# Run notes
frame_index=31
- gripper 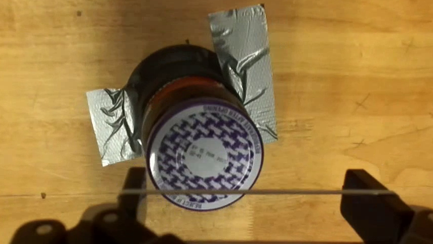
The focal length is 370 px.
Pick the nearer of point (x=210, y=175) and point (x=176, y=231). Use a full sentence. Of point (x=210, y=175) and point (x=176, y=231), nearest the camera position is point (x=210, y=175).
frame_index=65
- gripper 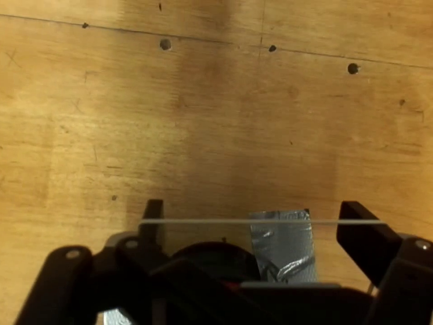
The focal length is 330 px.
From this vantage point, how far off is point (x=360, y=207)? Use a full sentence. The camera is separated from point (x=360, y=207) by 15.3 centimeters.
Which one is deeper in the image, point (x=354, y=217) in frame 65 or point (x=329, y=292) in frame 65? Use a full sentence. Of point (x=329, y=292) in frame 65 and point (x=354, y=217) in frame 65, the camera is farther from point (x=354, y=217) in frame 65.
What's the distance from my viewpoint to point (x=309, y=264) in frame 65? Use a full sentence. Measured from the camera, point (x=309, y=264) in frame 65 is 26.5 centimeters away.
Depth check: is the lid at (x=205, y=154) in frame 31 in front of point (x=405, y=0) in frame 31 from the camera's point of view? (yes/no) yes
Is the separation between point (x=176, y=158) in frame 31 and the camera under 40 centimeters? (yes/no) yes
